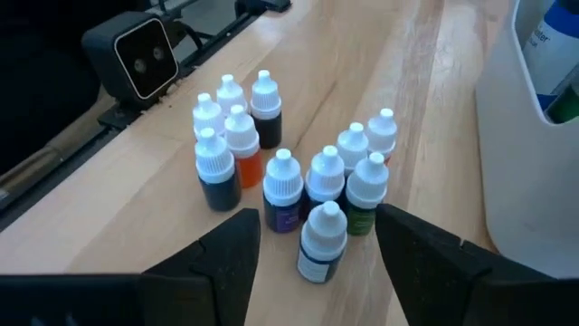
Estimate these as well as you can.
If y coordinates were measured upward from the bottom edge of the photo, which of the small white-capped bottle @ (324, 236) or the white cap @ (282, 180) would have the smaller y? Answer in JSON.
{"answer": "the small white-capped bottle"}
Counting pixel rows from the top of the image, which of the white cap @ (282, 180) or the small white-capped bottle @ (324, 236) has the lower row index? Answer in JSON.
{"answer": "the white cap"}
